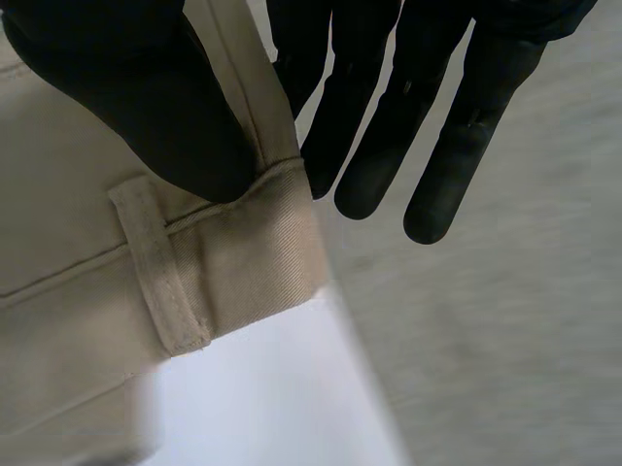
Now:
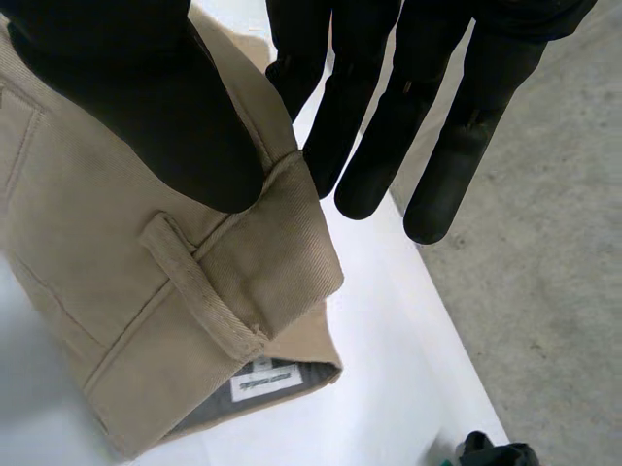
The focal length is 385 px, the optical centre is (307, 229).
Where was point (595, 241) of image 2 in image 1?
[496, 266]
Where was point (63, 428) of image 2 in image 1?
out of view
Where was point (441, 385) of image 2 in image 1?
[344, 423]
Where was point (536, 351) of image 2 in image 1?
[440, 374]
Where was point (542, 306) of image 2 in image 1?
[447, 329]
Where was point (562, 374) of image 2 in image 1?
[462, 396]
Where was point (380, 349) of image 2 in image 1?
[274, 400]
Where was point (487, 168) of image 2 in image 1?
[399, 186]
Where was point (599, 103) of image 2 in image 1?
[505, 129]
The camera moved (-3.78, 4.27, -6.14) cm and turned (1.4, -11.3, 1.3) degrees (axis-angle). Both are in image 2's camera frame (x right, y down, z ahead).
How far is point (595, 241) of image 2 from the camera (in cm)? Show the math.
Same point in image 1: (496, 266)
Lens distortion: small
Corrected for the turn = (496, 266) rotated by (-1.4, 11.3, -1.3) degrees = (604, 275)
Disparity in y = 275 - 241 = 34 px
Pixels from centre = 275 - 229 = 46 px
Depth = (focal length * move down - pixels from centre * move ahead) / disparity = (385 * 4.27 - 46 * (-6.14)) / 34 = (1643.95 - (-282.44)) / 34 = 1926.39 / 34 = 56.7 cm
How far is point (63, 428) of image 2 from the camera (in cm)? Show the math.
Same point in image 1: out of view, so can't triangulate
Estimated depth ~ 19.0 cm
